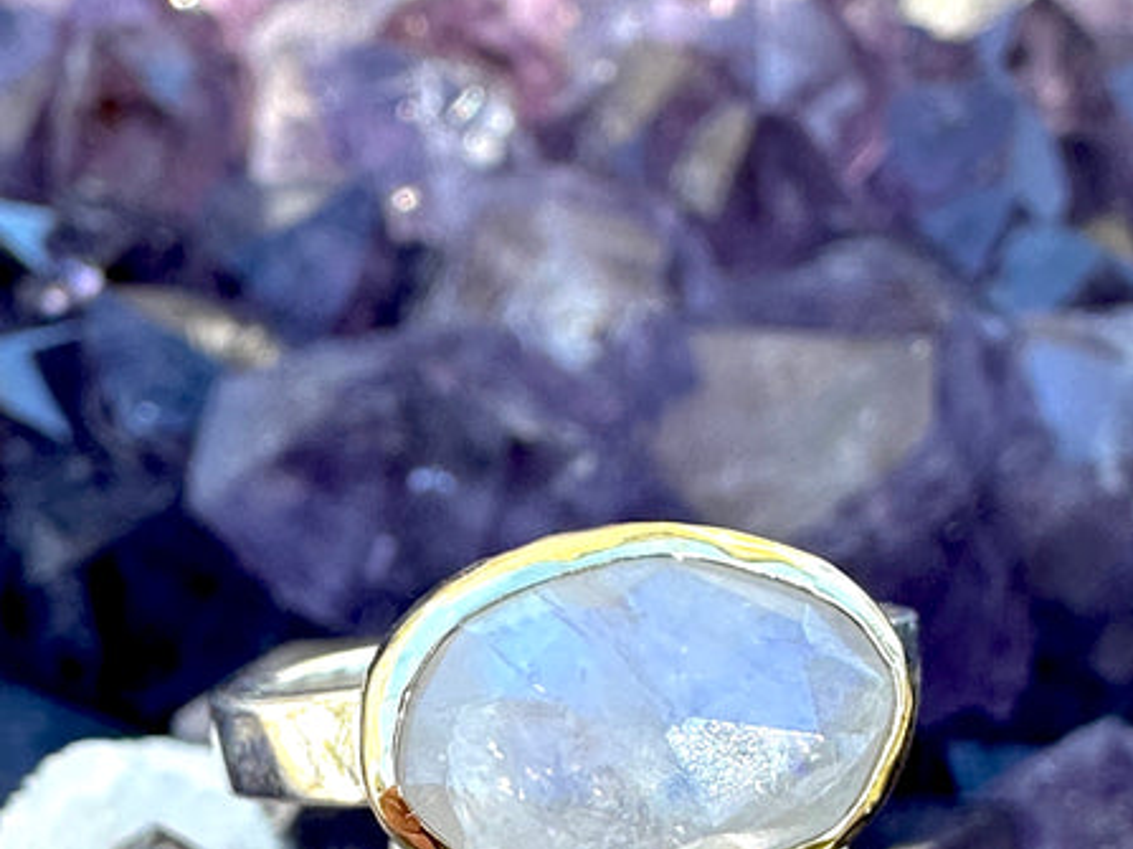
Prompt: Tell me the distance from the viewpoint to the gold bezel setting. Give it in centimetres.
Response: Around 7.2 centimetres

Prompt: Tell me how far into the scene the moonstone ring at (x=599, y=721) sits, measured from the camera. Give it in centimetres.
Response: Around 7.1 centimetres

